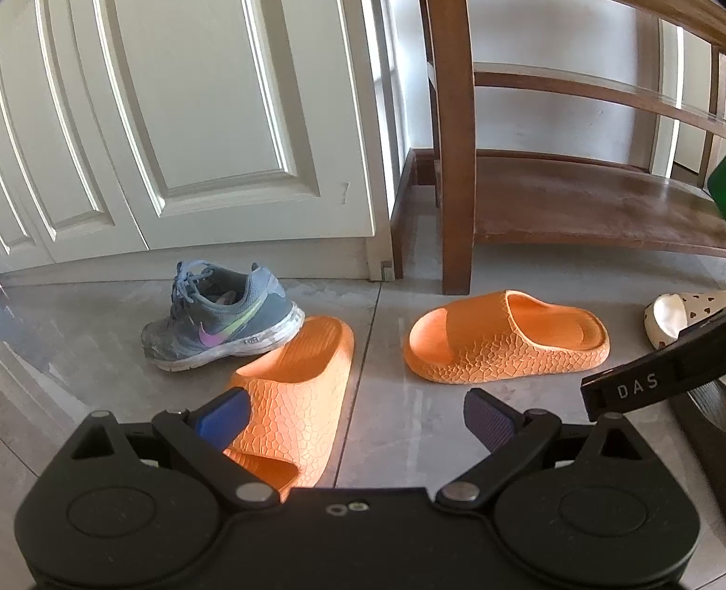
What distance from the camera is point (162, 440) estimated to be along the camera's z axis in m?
0.079

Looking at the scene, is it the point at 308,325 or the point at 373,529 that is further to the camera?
the point at 308,325

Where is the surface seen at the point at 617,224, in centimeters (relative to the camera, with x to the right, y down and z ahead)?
(42.3, -12.1, 45.8)

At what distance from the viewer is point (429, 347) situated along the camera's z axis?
1.335ft

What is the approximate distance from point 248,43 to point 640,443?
0.466 meters

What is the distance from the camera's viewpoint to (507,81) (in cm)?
32.7

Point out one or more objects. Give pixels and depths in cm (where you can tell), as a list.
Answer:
- grey-blue sneaker [223, 316]: 38.0 cm
- dark shoe [712, 434]
- white door [200, 128]: 40.1 cm
- wooden bench shelf [576, 208]: 50.3 cm

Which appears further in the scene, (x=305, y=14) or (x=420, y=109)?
(x=420, y=109)

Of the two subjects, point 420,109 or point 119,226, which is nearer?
point 119,226

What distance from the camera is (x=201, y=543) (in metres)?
0.043

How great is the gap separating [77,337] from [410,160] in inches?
31.55

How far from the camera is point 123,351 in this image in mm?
493

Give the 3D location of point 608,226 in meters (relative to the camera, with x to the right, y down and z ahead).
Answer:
(0.397, -0.114, 0.454)

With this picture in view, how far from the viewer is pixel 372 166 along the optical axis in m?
0.437

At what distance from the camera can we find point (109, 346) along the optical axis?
1.660ft

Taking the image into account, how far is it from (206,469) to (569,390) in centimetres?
42.1

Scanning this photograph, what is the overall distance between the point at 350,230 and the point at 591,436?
453 millimetres

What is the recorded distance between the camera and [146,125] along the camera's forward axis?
1.297 ft
